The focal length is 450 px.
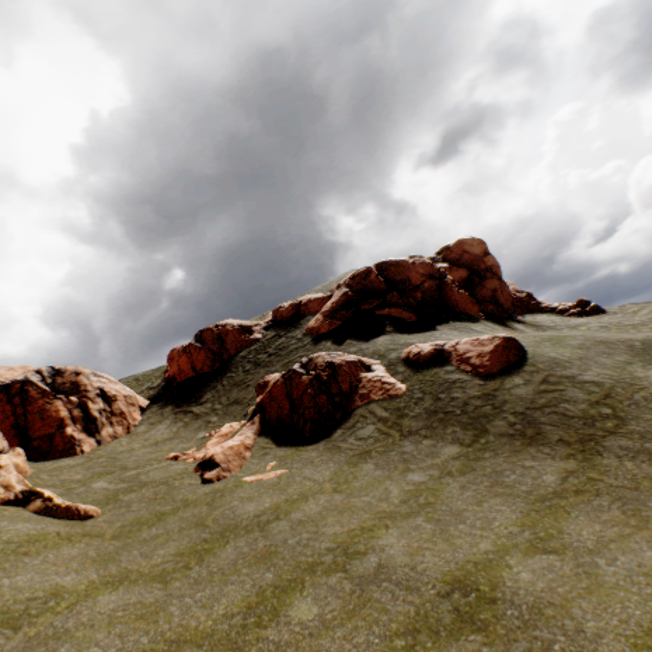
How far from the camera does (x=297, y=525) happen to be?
12298 mm

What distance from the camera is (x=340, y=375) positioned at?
2144cm

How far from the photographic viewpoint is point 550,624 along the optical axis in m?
7.62

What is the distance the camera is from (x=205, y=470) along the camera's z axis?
17.5 m

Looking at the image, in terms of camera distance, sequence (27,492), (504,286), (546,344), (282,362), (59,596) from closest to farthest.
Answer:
(59,596) → (27,492) → (546,344) → (282,362) → (504,286)

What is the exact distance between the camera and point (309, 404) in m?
20.3

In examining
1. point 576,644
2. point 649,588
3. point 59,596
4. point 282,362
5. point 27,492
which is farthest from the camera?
point 282,362

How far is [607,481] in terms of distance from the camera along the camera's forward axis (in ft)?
40.7

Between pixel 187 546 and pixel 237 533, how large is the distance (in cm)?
143

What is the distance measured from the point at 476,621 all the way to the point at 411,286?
23.8 meters

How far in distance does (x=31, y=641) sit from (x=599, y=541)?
11.8 metres

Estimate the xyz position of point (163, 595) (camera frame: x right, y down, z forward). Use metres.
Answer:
(-3.72, 6.18, 9.56)

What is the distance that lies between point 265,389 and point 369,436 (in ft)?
24.8

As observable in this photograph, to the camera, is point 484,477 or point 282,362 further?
point 282,362

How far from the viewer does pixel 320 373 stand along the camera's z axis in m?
21.4

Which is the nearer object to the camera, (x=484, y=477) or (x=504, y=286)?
(x=484, y=477)

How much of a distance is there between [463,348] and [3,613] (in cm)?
1846

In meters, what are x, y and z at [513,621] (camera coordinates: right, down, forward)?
(3.17, 5.10, 7.81)

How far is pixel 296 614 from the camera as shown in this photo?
8.72m

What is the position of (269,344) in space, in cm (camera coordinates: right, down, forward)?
(-400, 139, 3073)

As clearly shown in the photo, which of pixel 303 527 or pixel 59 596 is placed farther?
pixel 303 527

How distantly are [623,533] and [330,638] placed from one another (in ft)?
22.7

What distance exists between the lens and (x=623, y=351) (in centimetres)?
2040
